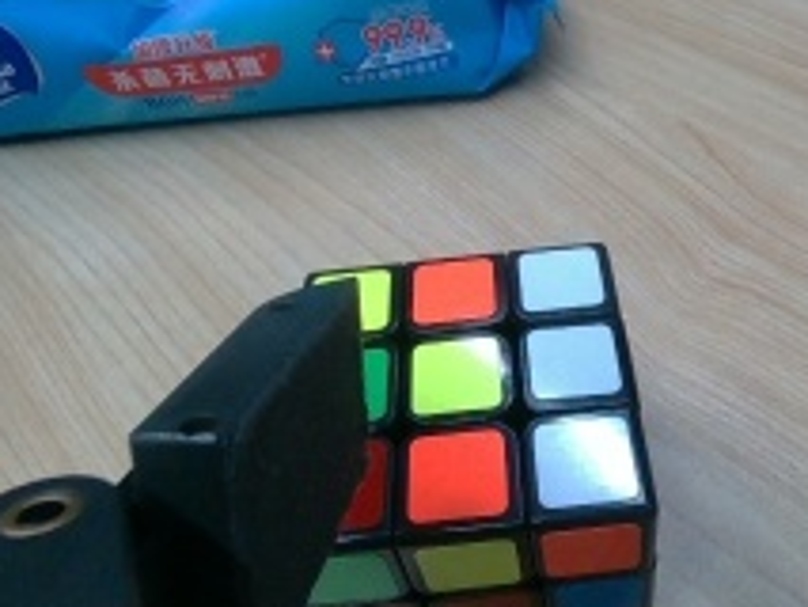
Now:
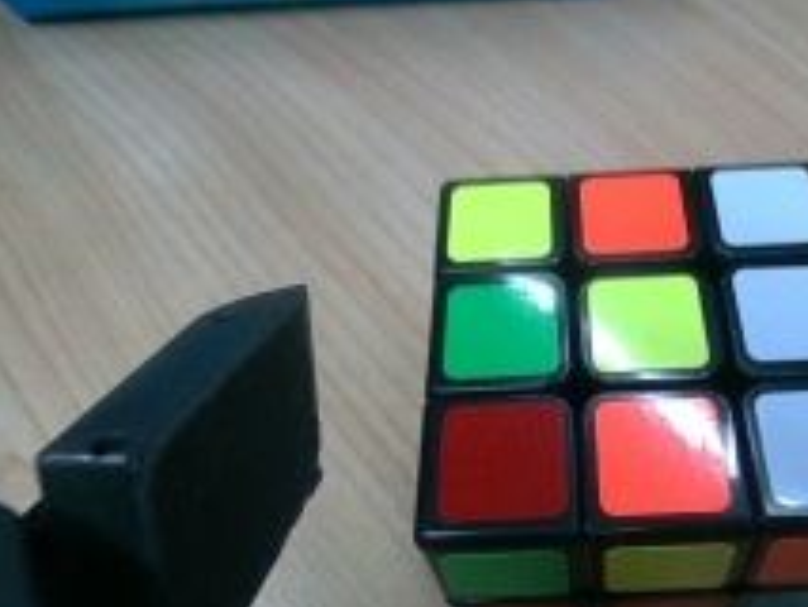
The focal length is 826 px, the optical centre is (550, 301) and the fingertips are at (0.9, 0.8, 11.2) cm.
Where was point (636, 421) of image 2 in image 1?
[442, 451]
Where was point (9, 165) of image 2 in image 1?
out of view
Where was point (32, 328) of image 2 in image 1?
out of view
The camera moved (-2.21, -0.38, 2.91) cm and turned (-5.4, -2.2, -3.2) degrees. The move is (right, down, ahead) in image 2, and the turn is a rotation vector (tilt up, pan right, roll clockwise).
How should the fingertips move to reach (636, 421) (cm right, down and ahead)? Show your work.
In image 1: (442, 451)
Lens distortion: small
Without the rotation = (442, 451) rotated by (5.4, 2.2, 3.2) degrees = (469, 366)
Disparity in x = 469 - 636 = -167 px
Pixels from centre = 469 - 550 = -81 px
Depth = (focal length * move right - pixels from centre * move ahead) / disparity = (826 * (-2.21) - (-81) * 2.91) / (-167) = (-1825.46 - (-235.71)) / (-167) = -1589.75 / (-167) = 9.5 cm
Right of the camera = (x - centre x) * depth / focal length = (636 - 550) * 9.5 / 826 = 1.0 cm
Down from the camera = (y - centre y) * depth / focal length = (421 - 301) * 9.5 / 826 = 1.4 cm
Offset = (right, down, depth) - fingertips = (1.0, 1.4, 9.5) - (0.9, 0.8, 11.2) = (0.1, 0.6, -1.7) cm
Between the fingers? yes
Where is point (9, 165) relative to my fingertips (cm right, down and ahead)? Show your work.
In image 1: out of view, so can't triangulate
Depth by eye ~ 21.1 cm
Right of the camera ~ -14.0 cm
Down from the camera ~ -3.5 cm
Offset = (right, down, depth) - fingertips = (-14.0, -3.5, 21.1) - (0.9, 0.8, 11.2) = (-14.9, -4.3, 9.9) cm
Between the fingers? no
